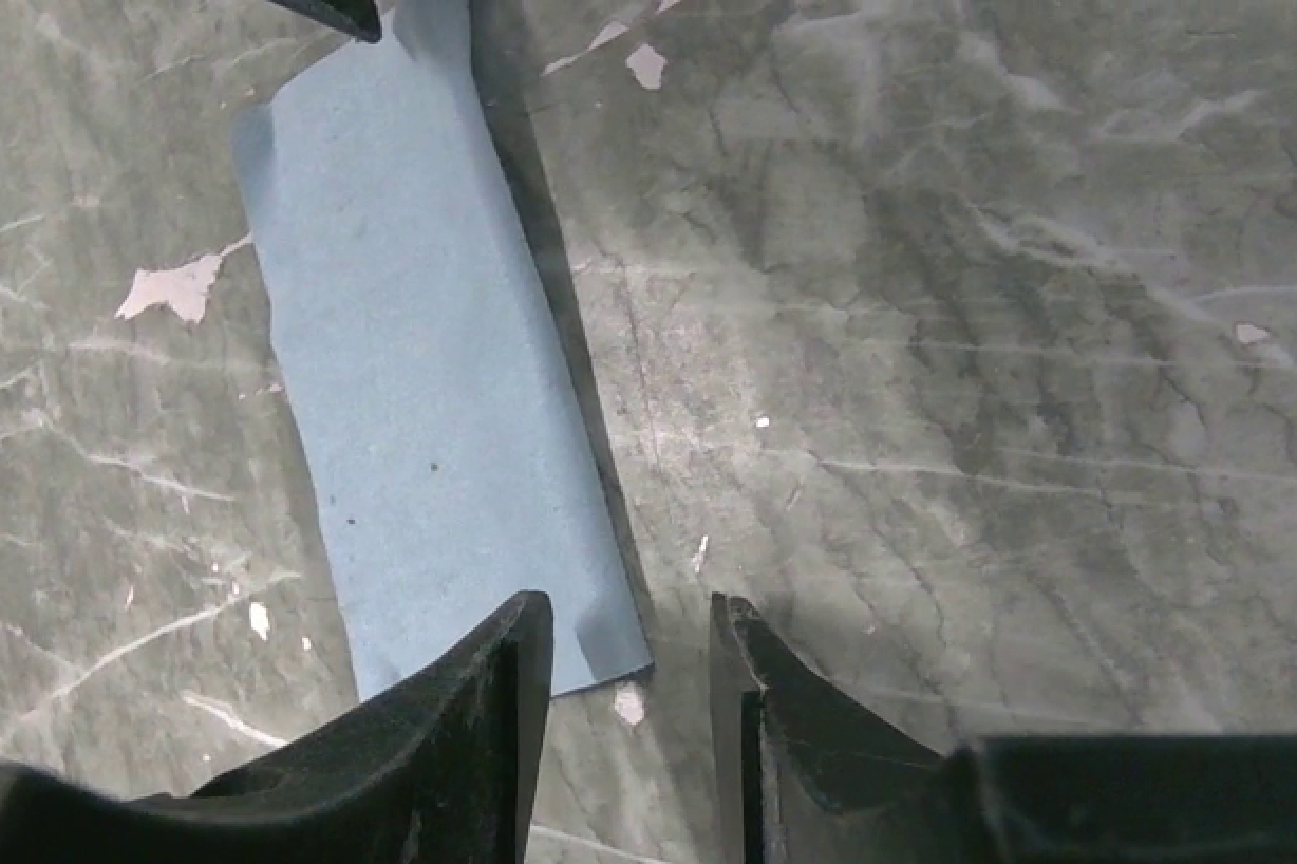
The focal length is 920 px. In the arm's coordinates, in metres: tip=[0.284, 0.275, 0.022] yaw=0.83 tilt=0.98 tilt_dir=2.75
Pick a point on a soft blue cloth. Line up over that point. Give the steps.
Soft blue cloth: at (465, 518)
Going straight down, the gripper lands at: (664, 611)
Gap right in the picture ~ -0.042 m
Gap up in the picture ~ 0.016 m
Picture right, in the arm's axes = (cos(yaw), sin(yaw)) = (cos(0.83), sin(0.83)) = (0.675, 0.738)
Picture up, in the arm's axes = (-sin(yaw), cos(yaw)) = (-0.738, 0.675)
Move = gap right * picture right + gap up * picture up = -0.042 * (0.675, 0.738) + 0.016 * (-0.738, 0.675) = (-0.040, -0.020) m
Target = tip + move = (0.284, 0.275) + (-0.040, -0.020) = (0.244, 0.255) m
Distance to move = sqrt((-0.040)**2 + (-0.020)**2) = 0.045 m
Lined up to begin with (within 0.02 m)? 0.045 >= 0.02, so no
